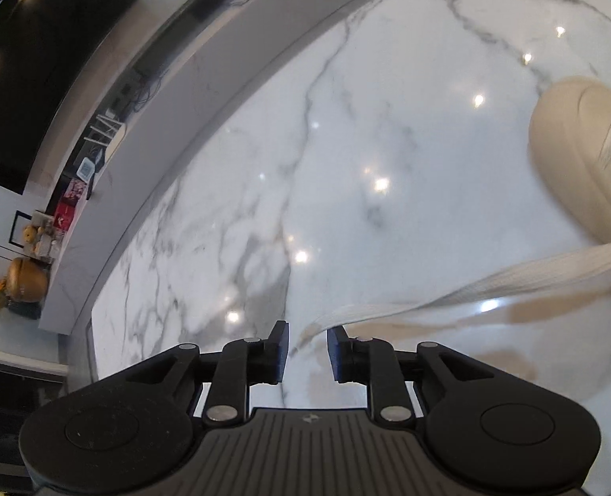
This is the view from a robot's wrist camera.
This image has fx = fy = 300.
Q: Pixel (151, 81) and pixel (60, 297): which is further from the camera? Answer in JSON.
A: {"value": "pixel (60, 297)"}
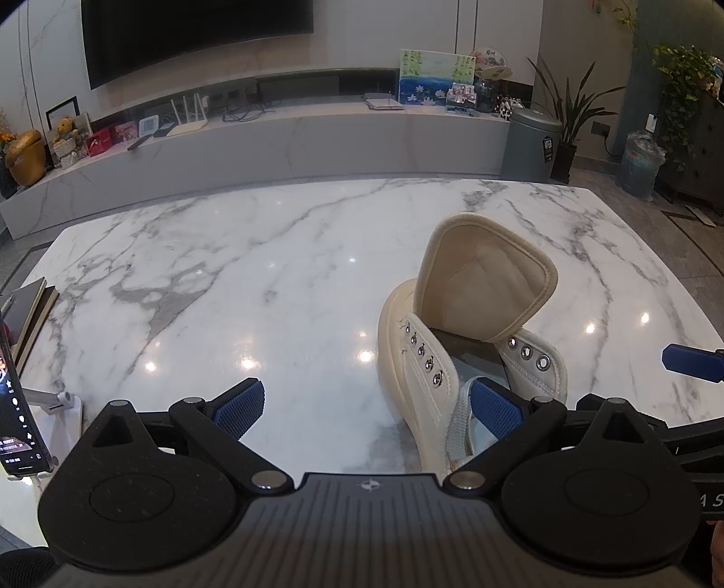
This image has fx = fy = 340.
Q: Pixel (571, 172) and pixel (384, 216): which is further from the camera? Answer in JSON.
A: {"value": "pixel (571, 172)"}
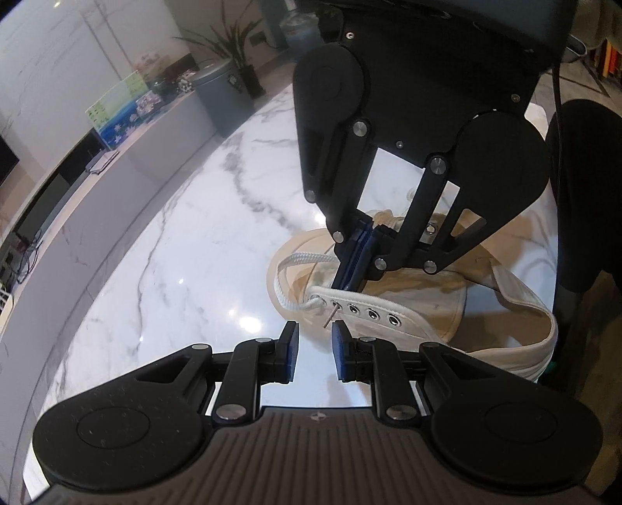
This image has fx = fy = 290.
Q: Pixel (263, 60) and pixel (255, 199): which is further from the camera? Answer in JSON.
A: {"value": "pixel (263, 60)"}
